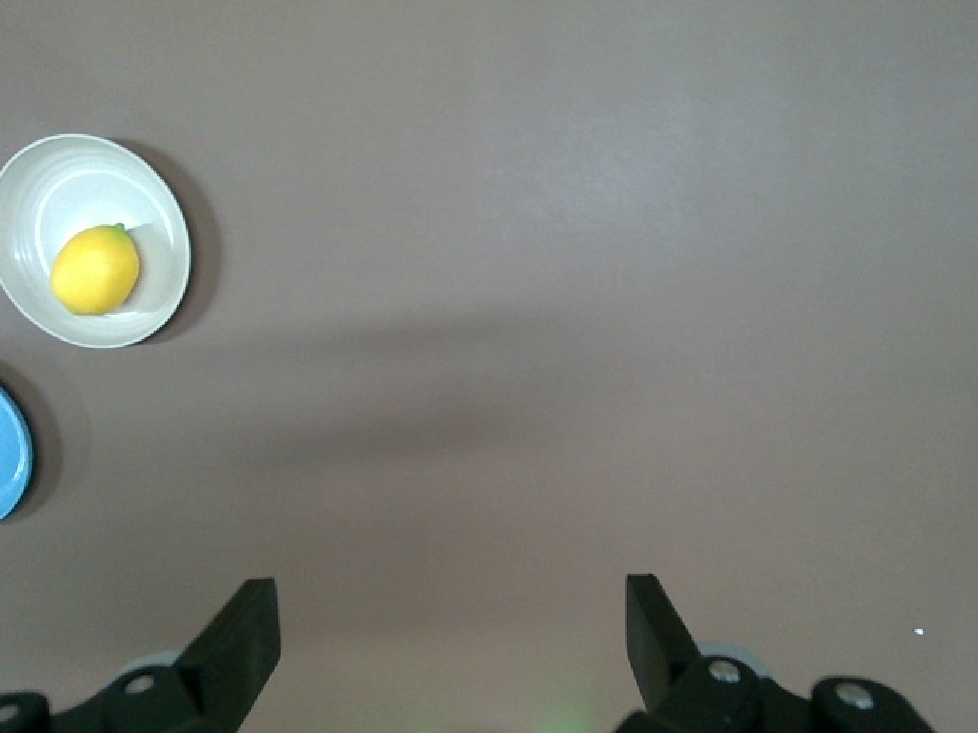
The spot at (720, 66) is 0 millimeters above the table.
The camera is 568 millimeters above the table.
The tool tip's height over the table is 421 millimeters.
